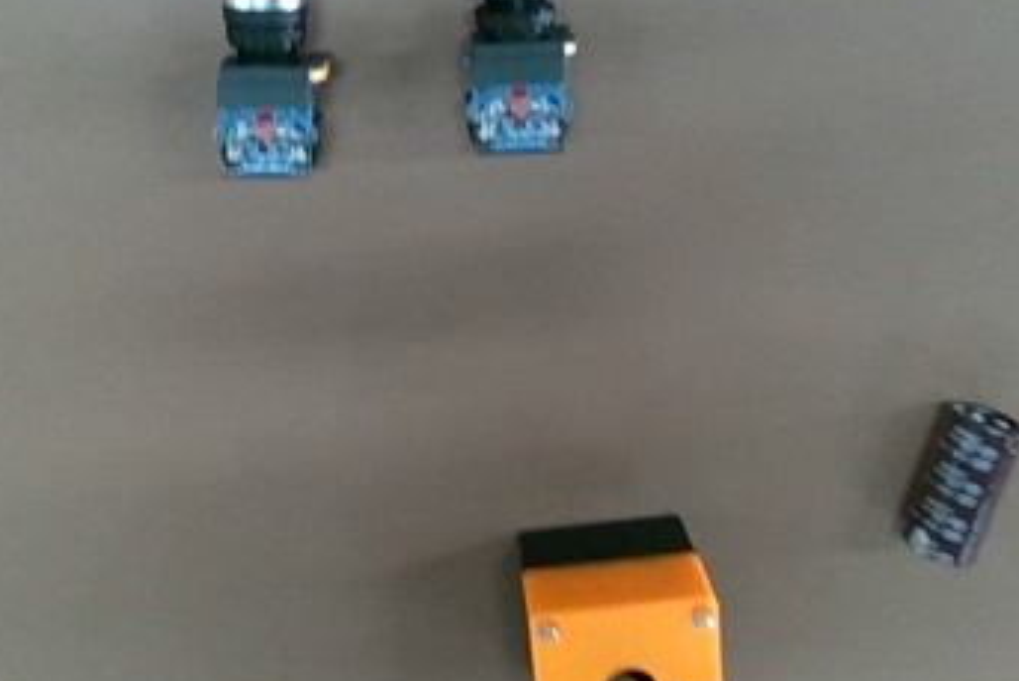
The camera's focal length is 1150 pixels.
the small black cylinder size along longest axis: 6.7 centimetres
